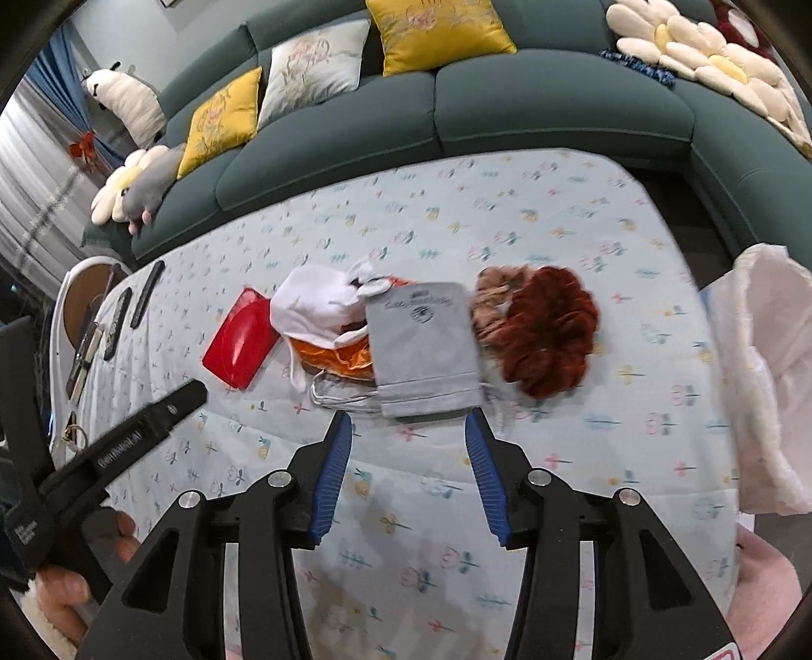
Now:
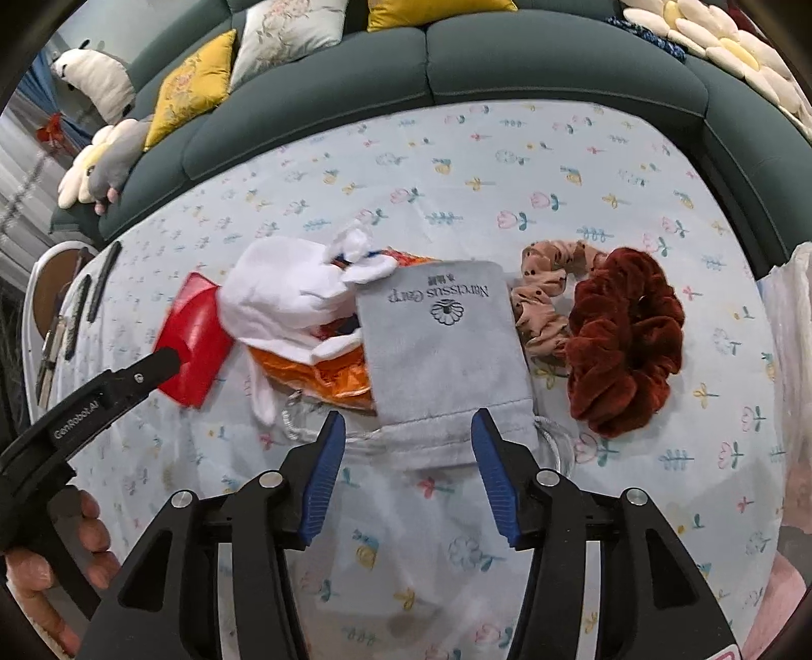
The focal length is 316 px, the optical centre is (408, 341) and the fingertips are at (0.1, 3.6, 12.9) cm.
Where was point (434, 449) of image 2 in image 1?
[412, 402]
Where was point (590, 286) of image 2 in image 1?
[519, 294]
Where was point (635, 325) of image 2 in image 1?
[556, 320]
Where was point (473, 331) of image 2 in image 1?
[439, 327]
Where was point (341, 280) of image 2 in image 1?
[355, 295]
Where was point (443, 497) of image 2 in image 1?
[420, 440]
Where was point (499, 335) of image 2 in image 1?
[457, 330]
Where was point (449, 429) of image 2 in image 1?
[422, 388]
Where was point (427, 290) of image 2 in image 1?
[410, 301]
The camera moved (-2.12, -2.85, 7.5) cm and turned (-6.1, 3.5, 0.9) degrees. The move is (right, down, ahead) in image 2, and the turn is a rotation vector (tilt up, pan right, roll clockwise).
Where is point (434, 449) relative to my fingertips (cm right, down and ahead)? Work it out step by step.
In image 1: (412, 402)
Lens distortion: small
Corrected for the turn = (412, 402) rotated by (6.1, -3.5, -0.9) degrees = (393, 368)
Parallax in y = 368 − 449 = -81 px
Pixels from centre = 368 − 341 = 27 px
Depth = (focal length × move down − pixels from centre × move ahead) / parallax = (316 × (-2.85) − 27 × 7.5) / (-81) = (-900.6 − 202.5) / (-81) = -1103.1 / (-81) = 13.6 cm
Right of the camera ≈ 1.2 cm
Down from the camera ≈ 4.9 cm
From the fingertips = (right, down, depth) − fingertips = (1.2, 4.9, 13.6) − (0.1, 3.6, 12.9) = (1.1, 1.3, 0.7) cm
Would closing now pinch that exact spot? maybe
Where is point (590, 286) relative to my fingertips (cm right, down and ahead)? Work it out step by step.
In image 1: (519, 294)
Lens distortion: too large to triangulate
Depth by eye ≈ 12.3 cm
Right of the camera ≈ 8.2 cm
Down from the camera ≈ -2.5 cm
From the fingertips = (right, down, depth) − fingertips = (8.2, -2.5, 12.3) − (0.1, 3.6, 12.9) = (8.1, -6.1, -0.6) cm
Would closing now pinch that exact spot? no
